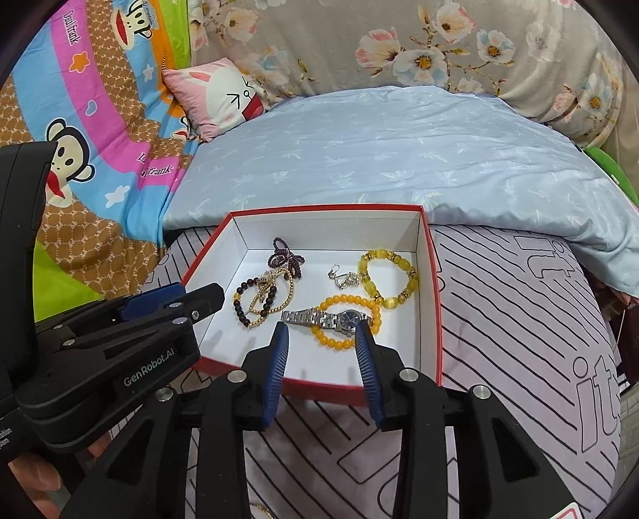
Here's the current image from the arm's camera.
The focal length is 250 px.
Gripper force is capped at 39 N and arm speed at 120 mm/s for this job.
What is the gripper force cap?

39 N

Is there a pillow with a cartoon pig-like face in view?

Yes, a pink one is near the top left.

The surface at column 334, row 186 is further than the surface at column 361, row 312 by how much? Reply in plain English.

About 114 mm further away.

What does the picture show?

A gripper reaches toward a white box with a red rim, holding jewelry and a wristwatch, on a bed with patterned bedding.

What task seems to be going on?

Picking up or sorting jewelry

Depth check: which is nearer the camera, the surface at column 462, row 120 or the watch at column 344, row 319? Reply in plain English.

It looks like the watch at column 344, row 319 is nearer.

